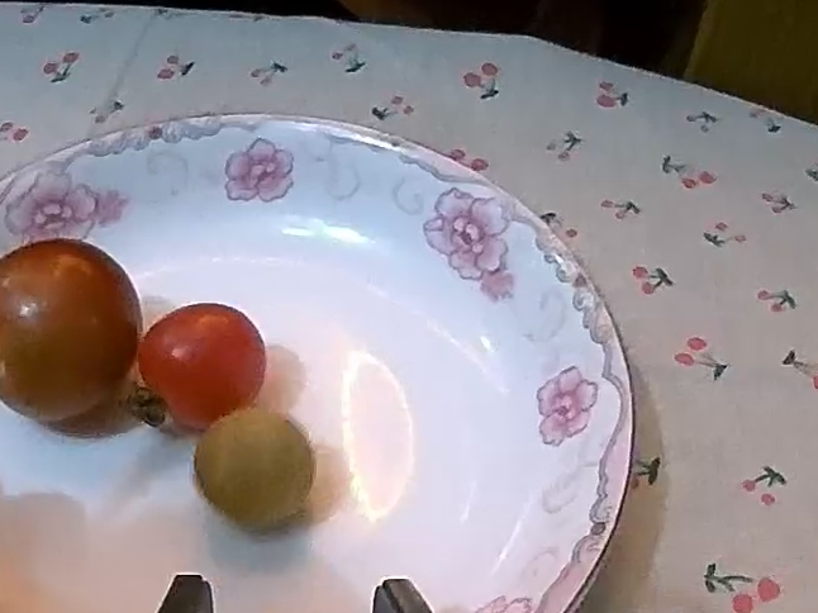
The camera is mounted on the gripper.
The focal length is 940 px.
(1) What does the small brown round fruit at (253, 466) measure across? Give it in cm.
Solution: 2.5 cm
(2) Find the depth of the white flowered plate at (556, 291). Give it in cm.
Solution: 21.8 cm
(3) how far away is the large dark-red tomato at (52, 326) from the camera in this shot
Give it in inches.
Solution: 8.1 in
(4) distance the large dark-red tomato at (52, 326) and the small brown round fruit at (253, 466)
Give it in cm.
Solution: 5.6 cm
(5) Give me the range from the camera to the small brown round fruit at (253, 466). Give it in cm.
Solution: 19.5 cm
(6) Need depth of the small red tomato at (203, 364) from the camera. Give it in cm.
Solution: 20.9 cm
